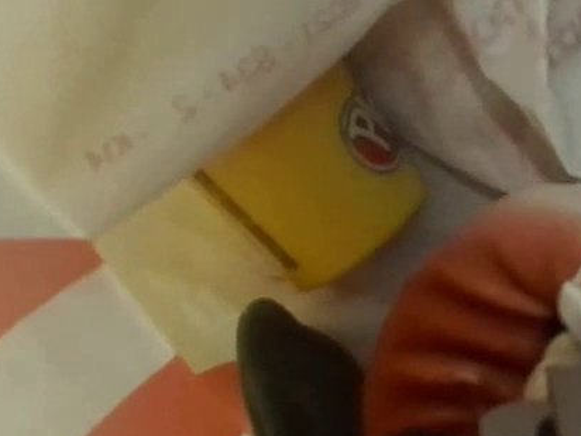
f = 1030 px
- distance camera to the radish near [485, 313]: 15.4 cm
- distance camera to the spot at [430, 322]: 15.9 cm
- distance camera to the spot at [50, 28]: 19.5 cm
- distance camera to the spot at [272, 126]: 21.2 cm
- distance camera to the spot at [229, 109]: 19.6 cm
